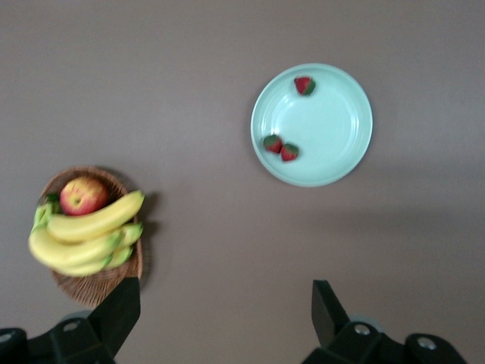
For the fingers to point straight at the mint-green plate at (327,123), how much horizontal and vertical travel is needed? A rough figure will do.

152 mm to the right, 138 mm up

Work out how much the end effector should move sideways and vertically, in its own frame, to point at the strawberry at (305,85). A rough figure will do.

109 mm to the right, 196 mm up

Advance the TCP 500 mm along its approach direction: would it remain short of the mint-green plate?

no

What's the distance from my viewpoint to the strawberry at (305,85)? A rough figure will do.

476 mm

